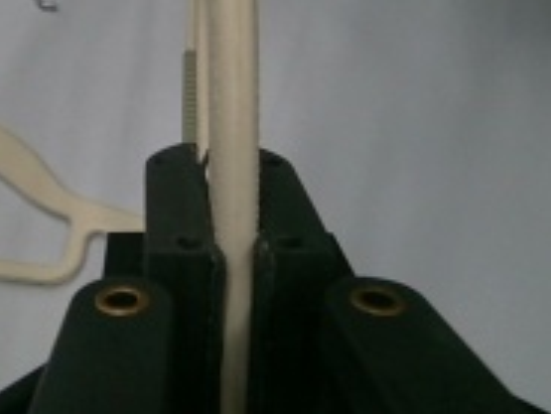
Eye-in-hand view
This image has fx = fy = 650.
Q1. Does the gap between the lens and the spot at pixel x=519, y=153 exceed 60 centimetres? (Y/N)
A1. N

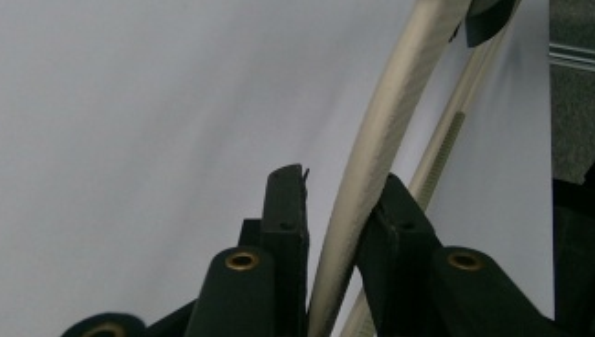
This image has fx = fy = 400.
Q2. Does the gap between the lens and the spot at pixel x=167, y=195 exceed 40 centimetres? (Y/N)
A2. N

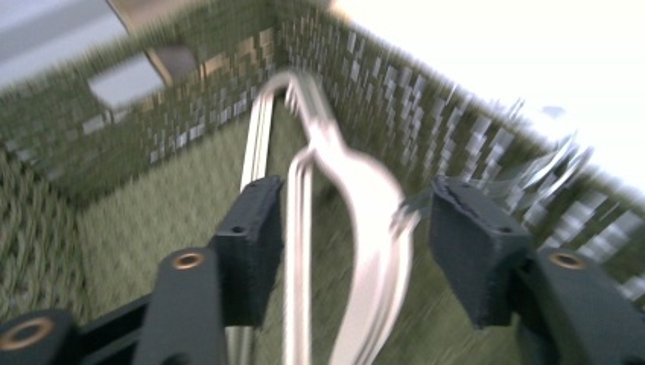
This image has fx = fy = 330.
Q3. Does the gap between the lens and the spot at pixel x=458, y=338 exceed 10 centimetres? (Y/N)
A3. Y

